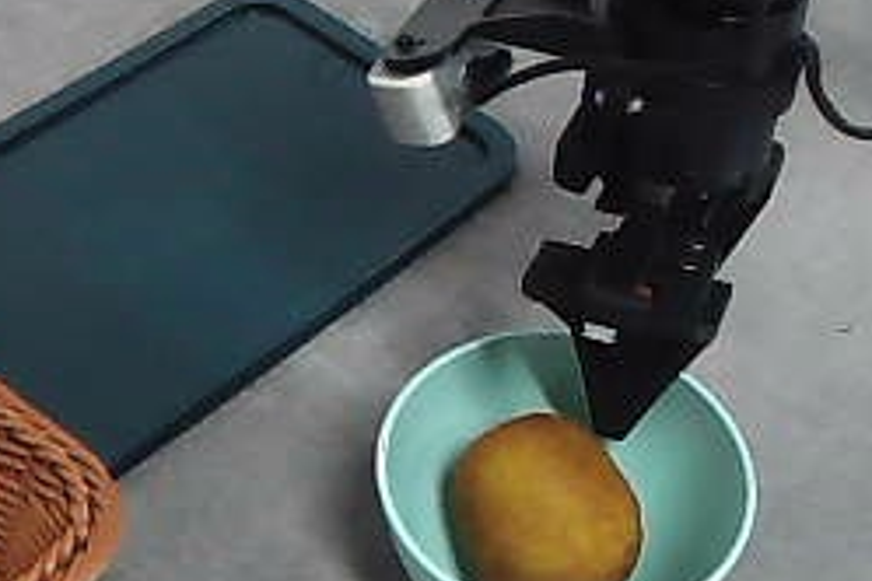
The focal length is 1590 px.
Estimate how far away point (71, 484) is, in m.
0.46
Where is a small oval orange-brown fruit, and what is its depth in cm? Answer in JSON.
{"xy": [544, 512], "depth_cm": 50.2}
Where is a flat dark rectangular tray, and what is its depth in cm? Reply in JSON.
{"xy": [176, 201], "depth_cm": 62.8}
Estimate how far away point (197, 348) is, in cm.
58.3
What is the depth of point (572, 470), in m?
0.51
